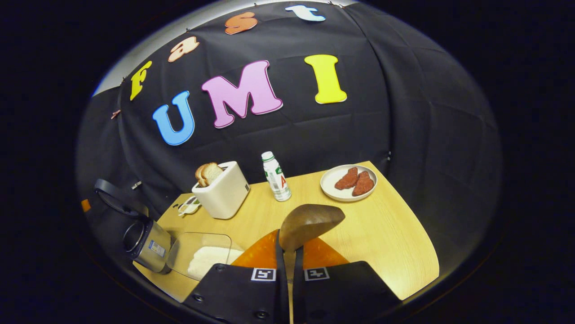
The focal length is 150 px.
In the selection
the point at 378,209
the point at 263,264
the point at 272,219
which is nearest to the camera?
the point at 263,264

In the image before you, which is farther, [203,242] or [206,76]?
[206,76]

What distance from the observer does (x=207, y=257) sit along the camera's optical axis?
278 millimetres

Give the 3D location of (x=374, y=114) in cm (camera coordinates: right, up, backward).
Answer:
(45.0, 30.1, -60.7)

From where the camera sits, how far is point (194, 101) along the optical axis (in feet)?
1.845

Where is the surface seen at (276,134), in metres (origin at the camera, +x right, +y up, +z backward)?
(-0.053, 0.163, -0.669)

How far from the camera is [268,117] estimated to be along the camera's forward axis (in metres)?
0.627

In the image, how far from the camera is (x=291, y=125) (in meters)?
0.647

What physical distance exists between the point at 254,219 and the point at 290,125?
475 mm

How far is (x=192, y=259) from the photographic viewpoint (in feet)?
0.876

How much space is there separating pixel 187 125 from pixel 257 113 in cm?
40.6

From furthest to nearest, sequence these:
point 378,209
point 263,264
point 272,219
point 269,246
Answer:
1. point 272,219
2. point 378,209
3. point 269,246
4. point 263,264

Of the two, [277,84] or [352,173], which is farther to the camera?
[277,84]

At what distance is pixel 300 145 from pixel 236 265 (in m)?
0.660

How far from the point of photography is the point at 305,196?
492 millimetres

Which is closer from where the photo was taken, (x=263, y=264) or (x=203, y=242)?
(x=263, y=264)

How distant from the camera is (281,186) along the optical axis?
0.476 meters

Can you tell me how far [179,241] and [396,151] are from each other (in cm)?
117.4

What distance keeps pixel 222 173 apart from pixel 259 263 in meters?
0.487

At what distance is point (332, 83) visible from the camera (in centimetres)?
54.6

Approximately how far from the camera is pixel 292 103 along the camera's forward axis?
23.54 inches

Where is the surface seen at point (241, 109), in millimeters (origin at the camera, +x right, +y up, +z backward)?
(-211, 296, -605)

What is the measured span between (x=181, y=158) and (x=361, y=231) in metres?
0.955
